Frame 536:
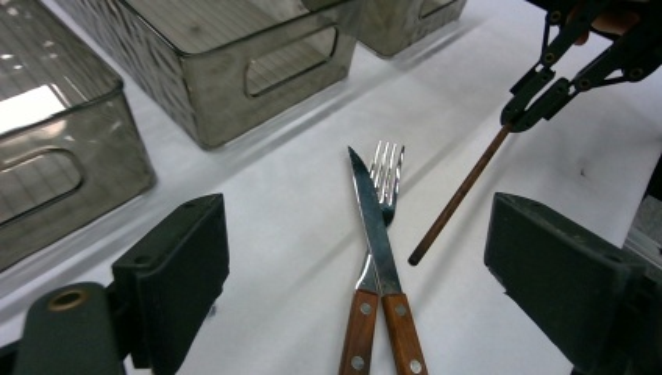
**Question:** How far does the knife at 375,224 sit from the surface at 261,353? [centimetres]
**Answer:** 9.7

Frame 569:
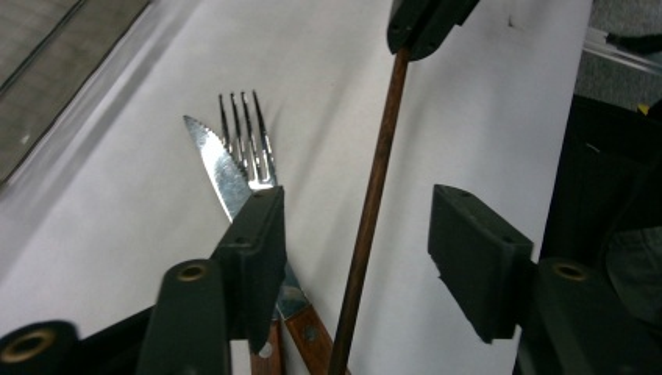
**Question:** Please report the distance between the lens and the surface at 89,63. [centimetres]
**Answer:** 17.3

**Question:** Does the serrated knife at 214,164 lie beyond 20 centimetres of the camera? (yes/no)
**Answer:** No.

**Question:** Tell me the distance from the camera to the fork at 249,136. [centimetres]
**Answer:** 17.4

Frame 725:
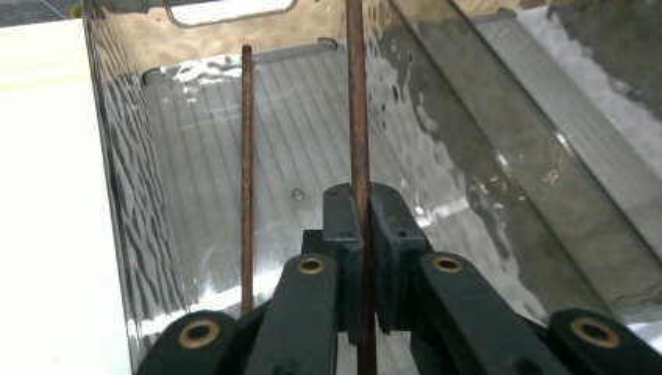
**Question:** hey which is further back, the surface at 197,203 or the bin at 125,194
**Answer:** surface at 197,203

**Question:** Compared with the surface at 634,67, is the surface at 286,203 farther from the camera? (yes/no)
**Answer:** No.

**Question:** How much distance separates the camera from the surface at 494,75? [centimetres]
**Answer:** 18.0

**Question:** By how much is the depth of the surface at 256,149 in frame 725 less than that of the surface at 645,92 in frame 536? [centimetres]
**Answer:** 14.9

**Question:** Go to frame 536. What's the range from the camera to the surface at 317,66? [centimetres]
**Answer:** 25.6

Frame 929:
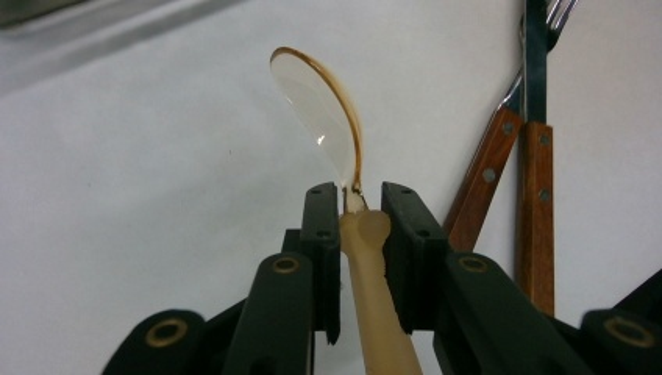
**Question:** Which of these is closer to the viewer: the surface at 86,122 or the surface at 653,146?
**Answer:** surface at 86,122

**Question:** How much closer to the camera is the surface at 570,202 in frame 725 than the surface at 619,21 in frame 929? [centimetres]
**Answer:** 4.0

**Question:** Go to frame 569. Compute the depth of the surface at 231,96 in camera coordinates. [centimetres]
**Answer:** 18.1

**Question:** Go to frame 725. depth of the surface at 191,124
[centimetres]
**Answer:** 22.3

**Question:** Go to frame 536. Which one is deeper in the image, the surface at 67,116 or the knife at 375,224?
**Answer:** knife at 375,224

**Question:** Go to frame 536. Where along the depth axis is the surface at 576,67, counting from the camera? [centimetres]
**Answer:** 37.2

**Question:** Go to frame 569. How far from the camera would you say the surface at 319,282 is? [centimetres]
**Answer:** 15.4

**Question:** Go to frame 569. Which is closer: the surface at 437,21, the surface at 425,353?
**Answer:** surface at 437,21

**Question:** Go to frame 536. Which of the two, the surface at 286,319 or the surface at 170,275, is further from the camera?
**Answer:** surface at 286,319

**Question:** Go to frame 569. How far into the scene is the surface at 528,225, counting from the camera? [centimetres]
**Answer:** 16.7

